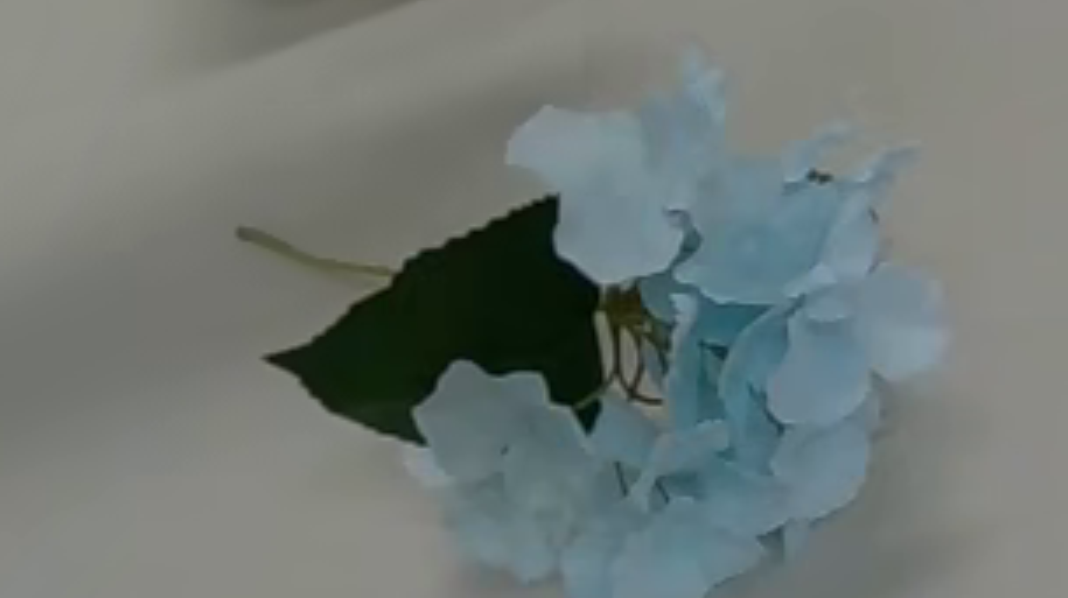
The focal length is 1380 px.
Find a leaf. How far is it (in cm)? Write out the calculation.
Pixel: (509, 292)
Edges: (326, 407), (594, 286)
Span in the image = √((594 - 326)² + (407 - 286)²) = 294 px
True span ≈ 7.5 cm
Distance from the camera = focal length · true span / span in the image = 1380 · 7.5 / 294 = 35.2 cm
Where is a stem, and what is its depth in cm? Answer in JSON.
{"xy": [260, 239], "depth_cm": 55.5}
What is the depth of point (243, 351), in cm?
52.0
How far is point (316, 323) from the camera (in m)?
0.52
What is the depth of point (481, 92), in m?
0.58
